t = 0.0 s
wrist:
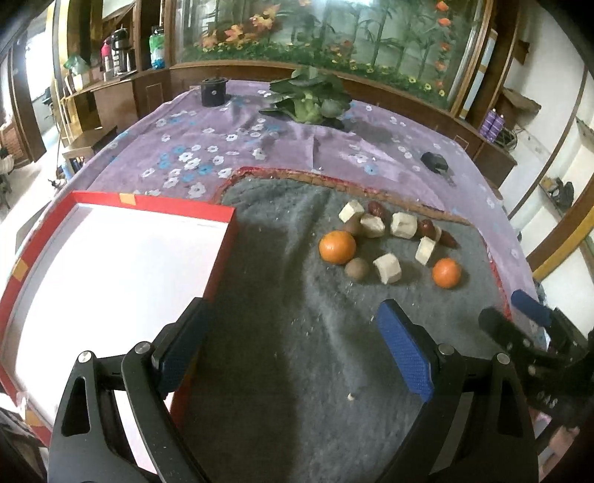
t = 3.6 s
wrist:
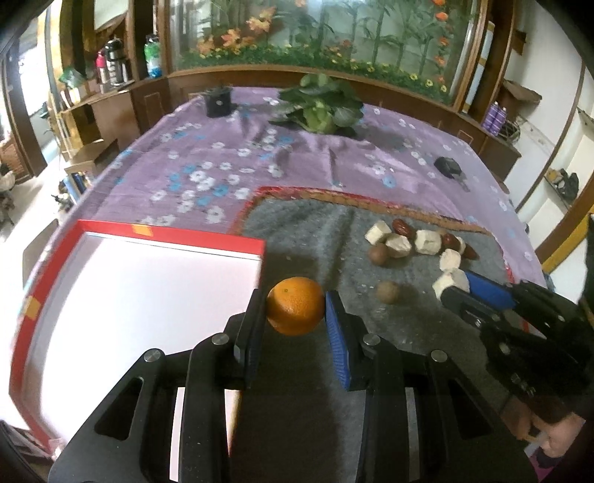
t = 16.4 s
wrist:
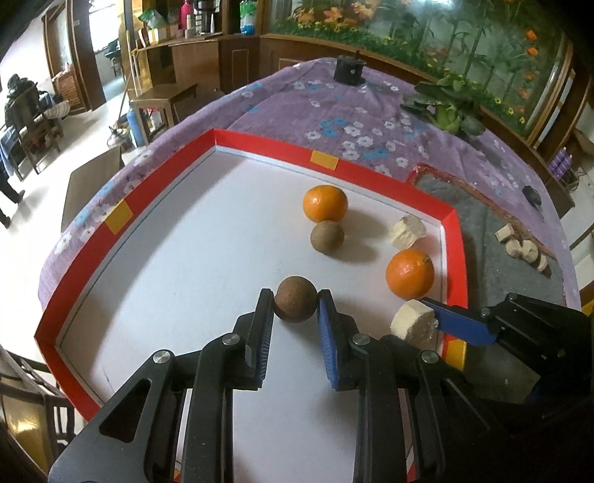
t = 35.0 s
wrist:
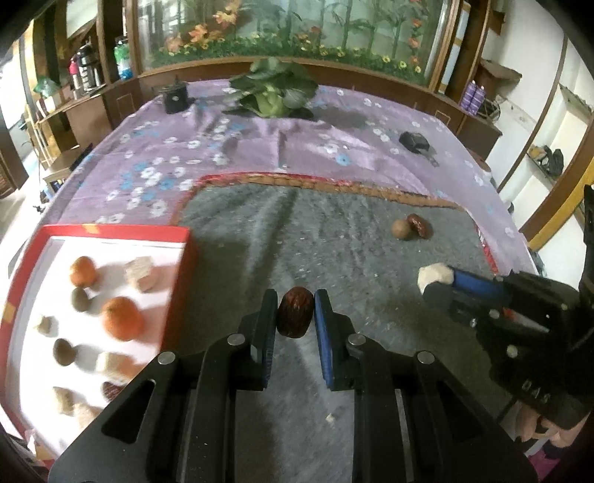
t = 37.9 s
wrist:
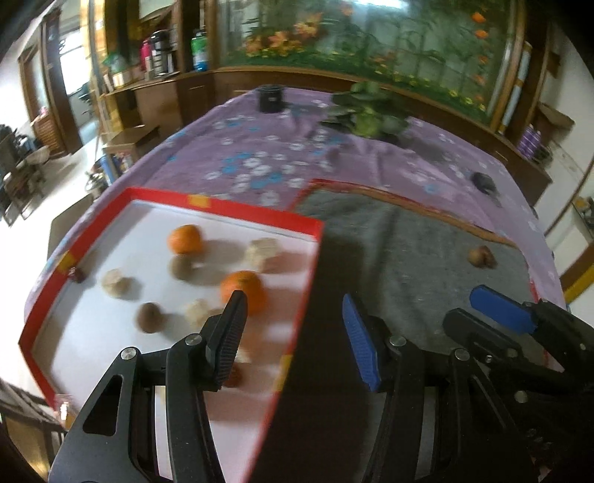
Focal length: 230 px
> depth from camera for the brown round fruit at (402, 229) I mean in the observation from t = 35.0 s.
about 22.0 centimeters
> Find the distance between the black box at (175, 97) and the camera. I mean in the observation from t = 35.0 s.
about 36.8 centimeters
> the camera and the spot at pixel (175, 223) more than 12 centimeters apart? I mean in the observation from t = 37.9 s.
yes
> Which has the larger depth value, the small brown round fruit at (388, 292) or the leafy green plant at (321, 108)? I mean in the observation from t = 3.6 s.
the leafy green plant
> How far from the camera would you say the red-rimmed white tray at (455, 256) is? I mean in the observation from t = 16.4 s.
about 15.3 centimeters
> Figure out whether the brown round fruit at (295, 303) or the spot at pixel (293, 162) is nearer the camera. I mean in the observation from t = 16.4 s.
the brown round fruit at (295, 303)
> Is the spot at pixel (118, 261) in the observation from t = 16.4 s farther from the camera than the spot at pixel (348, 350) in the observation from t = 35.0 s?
yes
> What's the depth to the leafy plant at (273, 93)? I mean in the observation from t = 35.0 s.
about 33.2 centimeters
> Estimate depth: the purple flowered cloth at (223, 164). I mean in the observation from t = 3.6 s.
about 31.6 centimeters
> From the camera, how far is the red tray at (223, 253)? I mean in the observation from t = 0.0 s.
about 17.6 centimeters
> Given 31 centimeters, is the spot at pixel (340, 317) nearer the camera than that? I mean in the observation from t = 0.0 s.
yes
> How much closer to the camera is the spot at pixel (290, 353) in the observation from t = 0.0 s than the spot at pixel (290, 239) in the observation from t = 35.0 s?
6.1 centimeters
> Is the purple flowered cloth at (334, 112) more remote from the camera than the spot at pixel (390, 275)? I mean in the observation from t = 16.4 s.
yes
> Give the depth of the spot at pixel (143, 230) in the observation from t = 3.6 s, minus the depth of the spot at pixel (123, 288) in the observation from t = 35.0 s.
3.8 centimeters
